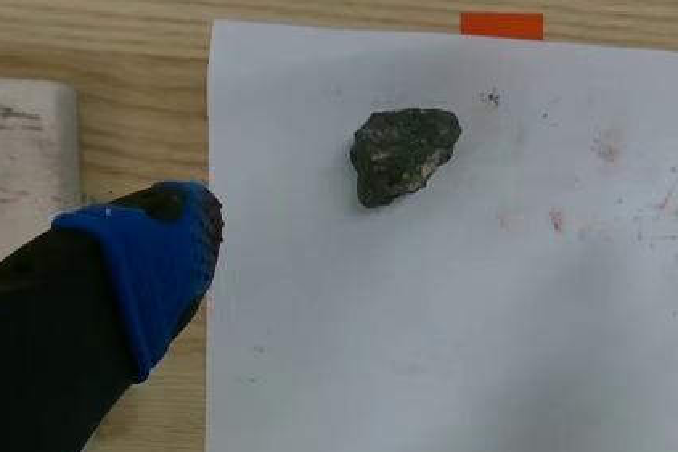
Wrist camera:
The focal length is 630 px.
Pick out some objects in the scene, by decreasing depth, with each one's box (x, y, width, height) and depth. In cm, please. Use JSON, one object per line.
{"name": "orange tape", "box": [461, 11, 82, 29], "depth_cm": 15.8}
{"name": "dark gray rock", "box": [350, 108, 111, 100], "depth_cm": 14.5}

